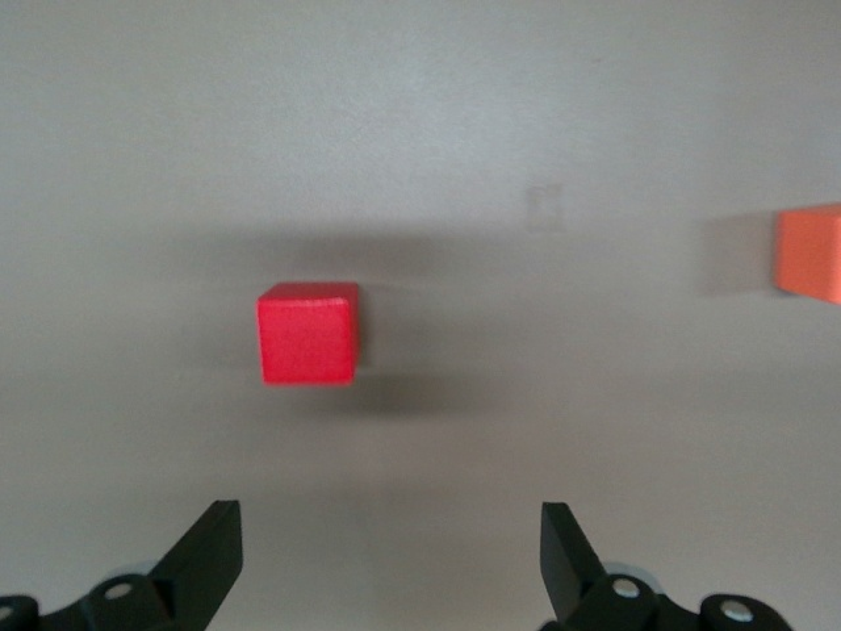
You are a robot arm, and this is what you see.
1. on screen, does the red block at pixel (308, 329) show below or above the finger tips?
The red block at pixel (308, 329) appears above the finger tips in the picture.
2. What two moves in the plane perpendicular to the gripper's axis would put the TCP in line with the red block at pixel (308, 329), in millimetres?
To center the red block at pixel (308, 329) on the tool axis, the gripper moves 49 millimetres left and 50 millimetres up.
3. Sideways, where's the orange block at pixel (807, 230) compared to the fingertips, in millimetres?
The side offset from the fingertips to the orange block at pixel (807, 230) works out to 231 millimetres right.
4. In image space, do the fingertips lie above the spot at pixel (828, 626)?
Yes.
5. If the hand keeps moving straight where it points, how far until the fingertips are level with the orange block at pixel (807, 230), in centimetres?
In the pointing direction, the distance still to close between the jaws and the orange block at pixel (807, 230) is 13.7 centimetres.
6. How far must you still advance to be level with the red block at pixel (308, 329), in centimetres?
Projected onto the approach axis, the distance from the fingertips to the red block at pixel (308, 329) comes to 9.9 centimetres.
